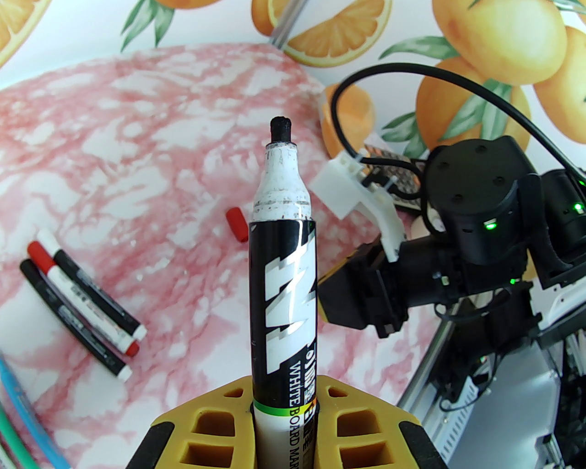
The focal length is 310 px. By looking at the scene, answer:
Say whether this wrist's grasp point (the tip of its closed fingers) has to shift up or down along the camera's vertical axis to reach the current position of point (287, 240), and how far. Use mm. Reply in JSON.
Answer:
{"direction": "up", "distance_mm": 45}

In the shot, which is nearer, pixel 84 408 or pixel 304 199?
pixel 304 199

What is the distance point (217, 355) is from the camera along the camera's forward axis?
258mm

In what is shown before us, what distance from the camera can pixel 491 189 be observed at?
131mm

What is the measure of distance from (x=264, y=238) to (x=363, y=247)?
0.708 ft

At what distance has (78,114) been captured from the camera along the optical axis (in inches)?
12.70

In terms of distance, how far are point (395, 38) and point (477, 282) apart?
0.598 metres

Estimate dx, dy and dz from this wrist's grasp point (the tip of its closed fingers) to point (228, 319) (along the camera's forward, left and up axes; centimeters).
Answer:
(19.0, 4.7, -3.3)

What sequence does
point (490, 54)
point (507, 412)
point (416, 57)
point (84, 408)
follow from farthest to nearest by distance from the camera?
point (416, 57) → point (490, 54) → point (507, 412) → point (84, 408)

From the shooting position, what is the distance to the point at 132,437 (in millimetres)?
183

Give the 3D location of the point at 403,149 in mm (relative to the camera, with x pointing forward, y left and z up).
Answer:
(659, -276, 199)

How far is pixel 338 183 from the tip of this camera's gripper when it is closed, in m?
0.176

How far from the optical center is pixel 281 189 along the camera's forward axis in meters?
0.066

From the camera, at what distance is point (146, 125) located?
0.363m

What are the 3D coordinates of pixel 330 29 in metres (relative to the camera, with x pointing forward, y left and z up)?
(0.625, -0.114, 0.506)

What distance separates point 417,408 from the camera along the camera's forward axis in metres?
0.313

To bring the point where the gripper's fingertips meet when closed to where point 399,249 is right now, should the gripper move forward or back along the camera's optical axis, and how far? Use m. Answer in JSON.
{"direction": "forward", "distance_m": 0.142}

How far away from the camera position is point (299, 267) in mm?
64

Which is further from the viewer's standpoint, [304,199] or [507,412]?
[507,412]

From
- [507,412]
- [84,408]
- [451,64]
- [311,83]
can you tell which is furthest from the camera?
[311,83]

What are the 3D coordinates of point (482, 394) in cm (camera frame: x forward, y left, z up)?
(36.8, -32.3, -25.8)

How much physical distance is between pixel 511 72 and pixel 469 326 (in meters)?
0.495

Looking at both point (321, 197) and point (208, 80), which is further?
point (208, 80)

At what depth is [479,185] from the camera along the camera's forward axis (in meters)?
0.137

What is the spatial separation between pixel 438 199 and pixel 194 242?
237 mm

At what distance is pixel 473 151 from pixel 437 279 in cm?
10.3

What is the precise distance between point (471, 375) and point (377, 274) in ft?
1.117
